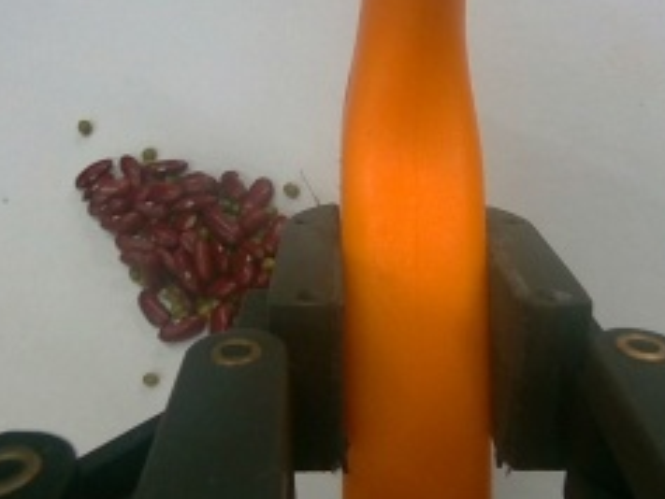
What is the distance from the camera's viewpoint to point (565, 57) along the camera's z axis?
0.21 metres

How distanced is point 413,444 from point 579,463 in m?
0.02

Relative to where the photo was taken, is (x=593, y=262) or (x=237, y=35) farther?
(x=237, y=35)

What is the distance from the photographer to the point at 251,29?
246 mm

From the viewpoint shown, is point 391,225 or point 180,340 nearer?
point 391,225

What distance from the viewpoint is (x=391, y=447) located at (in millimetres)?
76

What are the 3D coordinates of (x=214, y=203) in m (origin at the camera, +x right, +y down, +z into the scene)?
(-0.041, -0.016, 0.216)

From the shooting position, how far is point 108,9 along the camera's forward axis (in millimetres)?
265

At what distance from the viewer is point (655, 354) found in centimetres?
6.8

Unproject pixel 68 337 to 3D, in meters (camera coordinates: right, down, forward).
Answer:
(-0.091, 0.031, 0.215)

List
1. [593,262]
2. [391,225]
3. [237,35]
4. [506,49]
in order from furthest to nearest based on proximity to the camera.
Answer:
[237,35] > [506,49] > [593,262] > [391,225]

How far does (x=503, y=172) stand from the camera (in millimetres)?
203

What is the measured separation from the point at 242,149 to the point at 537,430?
6.82 inches

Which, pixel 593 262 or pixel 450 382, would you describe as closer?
pixel 450 382

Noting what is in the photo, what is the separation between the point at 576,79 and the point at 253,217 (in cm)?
12.2

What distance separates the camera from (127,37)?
0.843 feet

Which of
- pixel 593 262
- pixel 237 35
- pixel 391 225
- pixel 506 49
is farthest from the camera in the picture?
pixel 237 35

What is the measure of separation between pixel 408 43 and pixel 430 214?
2.1 centimetres

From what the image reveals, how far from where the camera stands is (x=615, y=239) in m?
0.19

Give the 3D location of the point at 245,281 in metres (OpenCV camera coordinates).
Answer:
(-0.028, 0.011, 0.202)

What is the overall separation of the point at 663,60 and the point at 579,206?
63 millimetres

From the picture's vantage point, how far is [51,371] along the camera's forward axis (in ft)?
0.69

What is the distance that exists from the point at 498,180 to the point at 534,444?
0.14m
